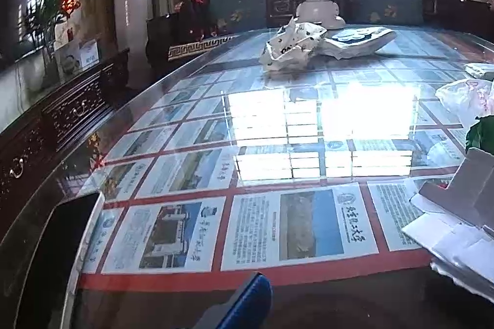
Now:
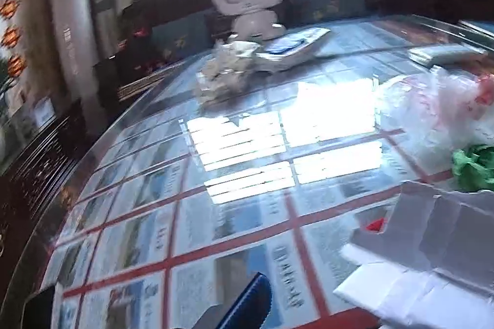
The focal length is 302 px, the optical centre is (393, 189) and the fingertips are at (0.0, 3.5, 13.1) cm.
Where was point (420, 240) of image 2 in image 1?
[476, 200]
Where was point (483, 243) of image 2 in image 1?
out of view
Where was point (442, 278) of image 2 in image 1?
[489, 234]
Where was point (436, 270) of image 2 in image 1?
[485, 227]
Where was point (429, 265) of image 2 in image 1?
[480, 221]
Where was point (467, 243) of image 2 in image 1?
out of view
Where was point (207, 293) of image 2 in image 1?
[270, 220]
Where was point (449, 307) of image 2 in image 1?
[490, 258]
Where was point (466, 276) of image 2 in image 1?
out of view
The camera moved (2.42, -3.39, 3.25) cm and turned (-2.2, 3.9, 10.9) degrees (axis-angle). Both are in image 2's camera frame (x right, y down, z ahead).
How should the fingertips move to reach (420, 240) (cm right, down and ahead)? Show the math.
Match in image 1: (476, 200)
Lens distortion: small
Without the rotation = (476, 200) rotated by (2.2, -3.9, -10.9) degrees = (454, 175)
Parallax in y = 175 - 240 = -65 px
Pixels from centre = 175 - 189 = -14 px
Depth = (focal length × move down - pixels from centre × move ahead) / parallax = (302 × (-3.39) - (-14) × 3.25) / (-65) = (-1023.78 - (-45.5)) / (-65) = -978.28 / (-65) = 15.1 cm
Right of the camera = (x - centre x) × depth / focal length = (420 - 393) × 15.1 / 302 = 1.3 cm
Down from the camera = (y - centre y) × depth / focal length = (240 - 189) × 15.1 / 302 = 2.6 cm
From the fingertips = (right, down, depth) - fingertips = (1.3, 2.6, 15.1) - (0.0, 3.5, 13.1) = (1.3, -0.9, 2.0) cm
Between the fingers? no
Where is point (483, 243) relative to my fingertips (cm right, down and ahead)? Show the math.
Match in image 1: out of view, so can't triangulate
Depth by eye ≈ 14.0 cm
Right of the camera ≈ 4.4 cm
Down from the camera ≈ 2.6 cm
From the fingertips = (right, down, depth) - fingertips = (4.4, 2.6, 14.0) - (0.0, 3.5, 13.1) = (4.4, -0.9, 0.9) cm
Between the fingers? maybe
